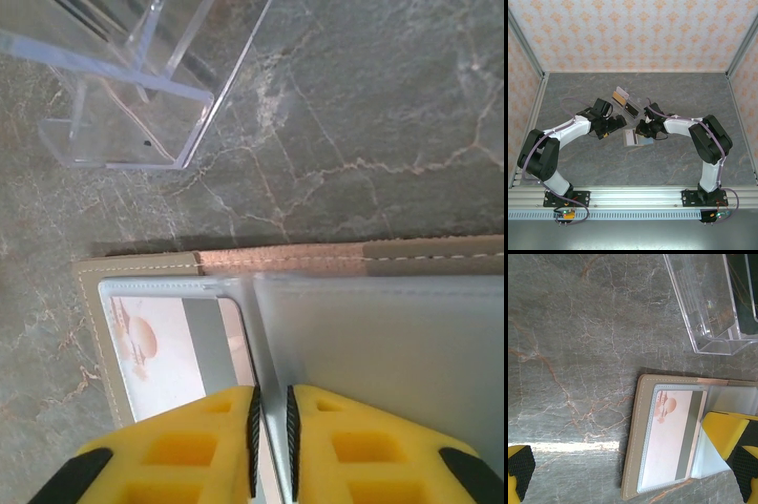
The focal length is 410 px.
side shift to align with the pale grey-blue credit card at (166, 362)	Left 30 millimeters.
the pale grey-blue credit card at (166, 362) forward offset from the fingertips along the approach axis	19 millimeters.
